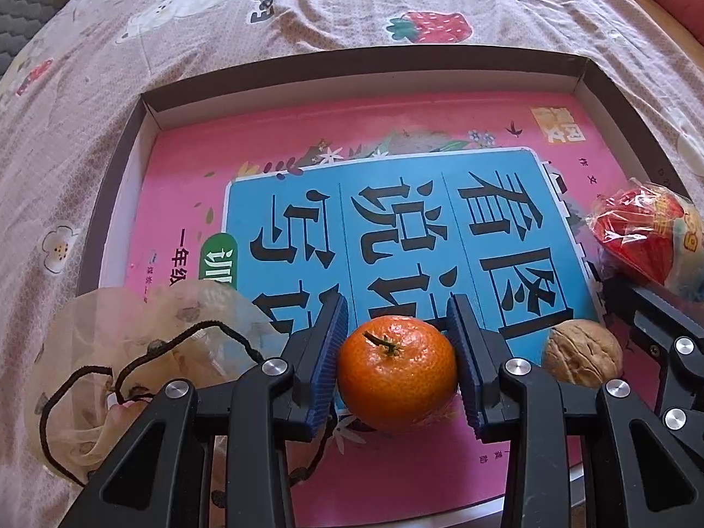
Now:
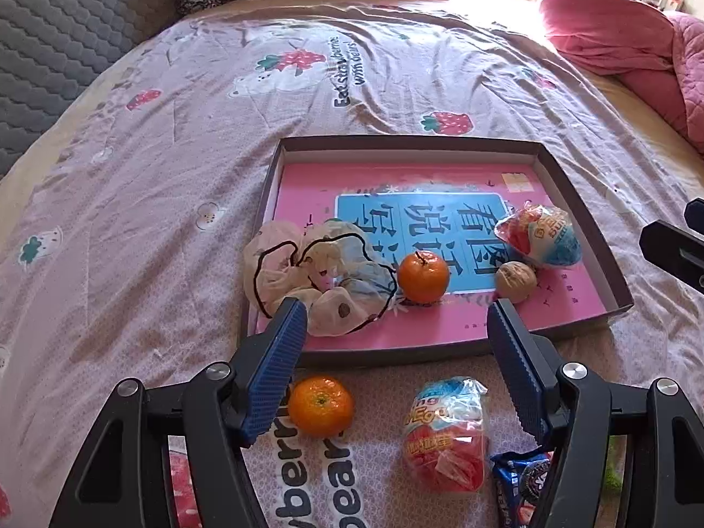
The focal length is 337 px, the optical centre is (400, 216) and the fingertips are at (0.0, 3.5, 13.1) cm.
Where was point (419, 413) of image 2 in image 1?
out of view
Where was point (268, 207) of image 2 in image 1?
[116, 227]
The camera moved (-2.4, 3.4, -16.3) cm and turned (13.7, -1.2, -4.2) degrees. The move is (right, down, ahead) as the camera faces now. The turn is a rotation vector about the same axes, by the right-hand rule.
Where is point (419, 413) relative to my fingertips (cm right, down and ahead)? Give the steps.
Same point in image 1: out of view, so can't triangulate
Depth ≈ 16.0 cm
Right of the camera ≈ 1.0 cm
Down from the camera ≈ 10.7 cm
From the fingertips = (right, down, depth) - fingertips = (1.0, 10.7, 16.0) - (0.0, 3.5, 13.1) = (1.0, 7.2, 2.9) cm
Is that point where the fingertips would close? no
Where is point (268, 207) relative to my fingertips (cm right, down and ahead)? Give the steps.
Same point in image 1: (116, 227)
Lens distortion: too large to triangulate
Depth ≈ 28.9 cm
Right of the camera ≈ -11.9 cm
Down from the camera ≈ -0.8 cm
From the fingertips = (right, down, depth) - fingertips = (-11.9, -0.8, 28.9) - (0.0, 3.5, 13.1) = (-11.9, -4.3, 15.8) cm
Is that point where the fingertips would close? no
